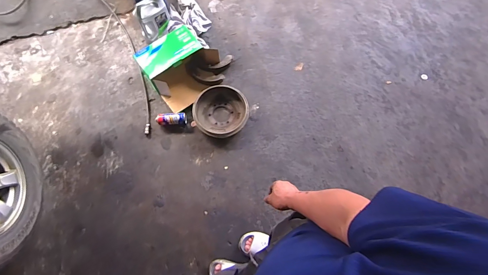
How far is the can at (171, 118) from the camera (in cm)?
169.1
